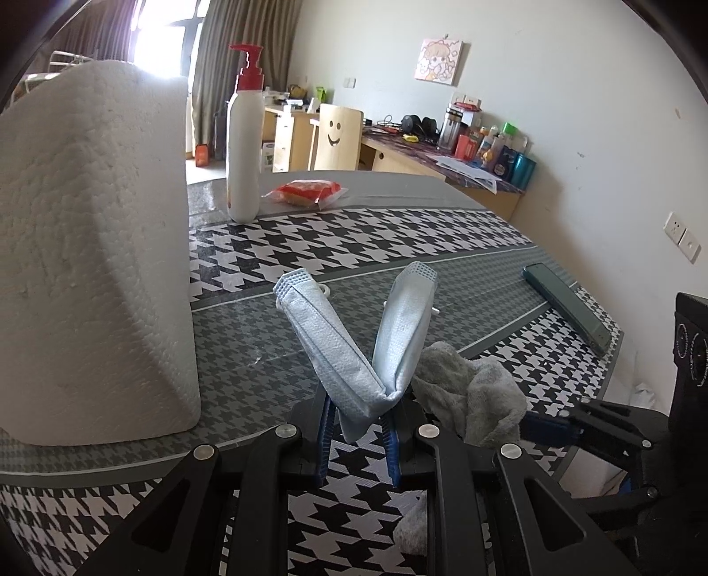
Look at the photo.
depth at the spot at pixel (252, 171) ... 234 mm
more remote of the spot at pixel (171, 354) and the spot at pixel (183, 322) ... the spot at pixel (183, 322)
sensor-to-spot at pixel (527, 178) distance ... 863 mm
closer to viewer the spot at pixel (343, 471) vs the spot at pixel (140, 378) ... the spot at pixel (140, 378)
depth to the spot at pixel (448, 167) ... 723 mm
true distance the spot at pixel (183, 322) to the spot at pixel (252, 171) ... 180 mm
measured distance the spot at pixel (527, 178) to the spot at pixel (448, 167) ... 451 mm
